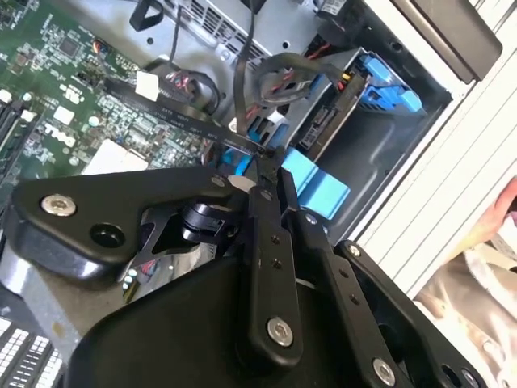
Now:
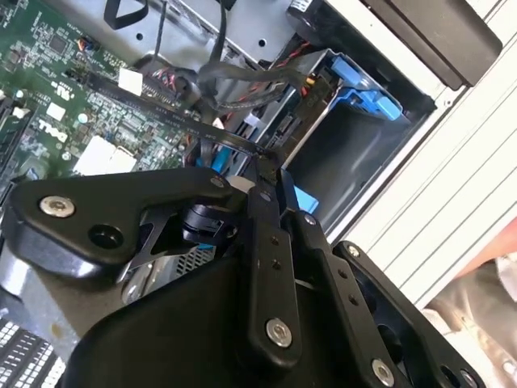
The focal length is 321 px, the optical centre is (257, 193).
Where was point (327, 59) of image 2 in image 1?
[357, 57]
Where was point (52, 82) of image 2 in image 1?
[61, 85]
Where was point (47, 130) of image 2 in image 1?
[53, 134]
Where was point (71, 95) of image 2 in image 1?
[81, 98]
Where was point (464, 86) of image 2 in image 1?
[474, 81]
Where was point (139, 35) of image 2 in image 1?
[150, 39]
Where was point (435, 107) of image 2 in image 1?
[451, 99]
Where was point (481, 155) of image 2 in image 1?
[458, 151]
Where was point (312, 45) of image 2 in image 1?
[334, 47]
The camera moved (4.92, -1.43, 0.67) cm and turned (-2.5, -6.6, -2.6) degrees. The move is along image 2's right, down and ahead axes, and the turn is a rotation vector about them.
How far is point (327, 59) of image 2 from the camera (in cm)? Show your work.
Match in image 1: (357, 57)
Lens distortion: small
With the camera's turn undone = (357, 57) rotated by (2.5, 6.6, 2.6) degrees = (409, 39)
Parallax in x = 409 - 327 = 82 px
Pixels from centre = 409 - 257 = 152 px
Depth = (focal length × move right - pixels from centre × move ahead) / parallax = (321 × 4.92 - 152 × 0.67) / 82 = (1579.32 - 101.84) / 82 = 1477.48 / 82 = 18.0 cm
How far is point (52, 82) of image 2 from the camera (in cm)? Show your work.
Match in image 1: (61, 85)
Lens distortion: small
With the camera's turn undone = (61, 85) rotated by (2.5, 6.6, 2.6) degrees = (111, 69)
Parallax in x = 111 - 52 = 59 px
Pixels from centre = 111 - 257 = -146 px
Depth = (focal length × move right - pixels from centre × move ahead) / parallax = (321 × 4.92 - (-146) × 0.67) / 59 = (1579.32 - (-97.82)) / 59 = 1677.14 / 59 = 28.4 cm
